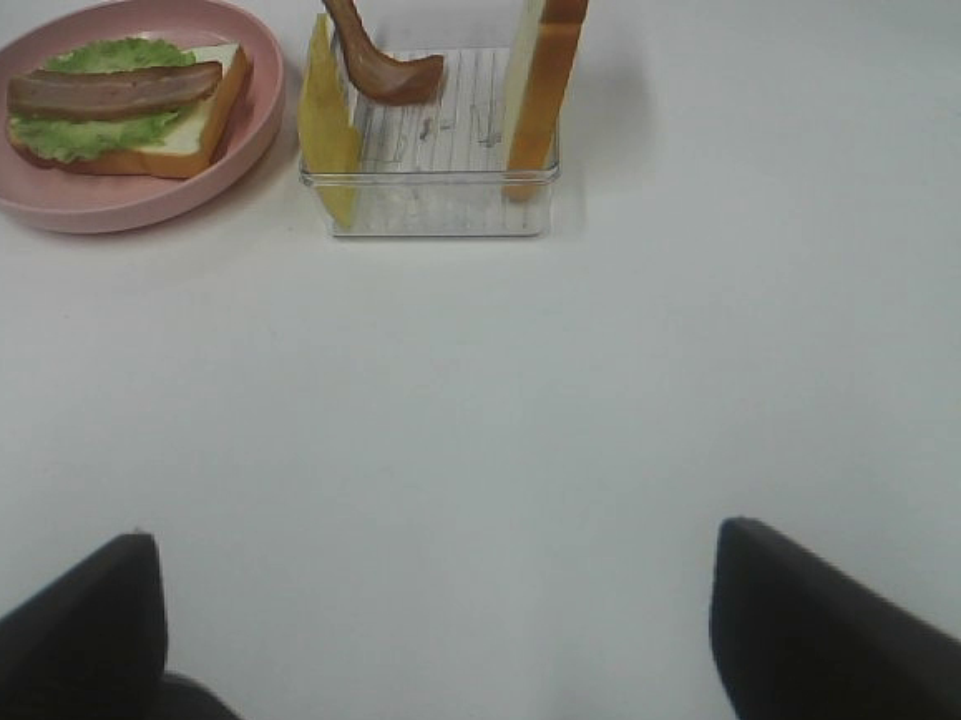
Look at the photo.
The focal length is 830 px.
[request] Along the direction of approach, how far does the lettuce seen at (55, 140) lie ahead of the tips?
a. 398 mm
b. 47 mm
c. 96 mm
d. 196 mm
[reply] a.
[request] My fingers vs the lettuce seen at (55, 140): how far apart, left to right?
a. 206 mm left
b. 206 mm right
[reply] a.
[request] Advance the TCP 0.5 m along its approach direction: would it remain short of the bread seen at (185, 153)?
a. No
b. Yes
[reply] a.
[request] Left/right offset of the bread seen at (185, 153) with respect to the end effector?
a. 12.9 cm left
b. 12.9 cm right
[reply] a.
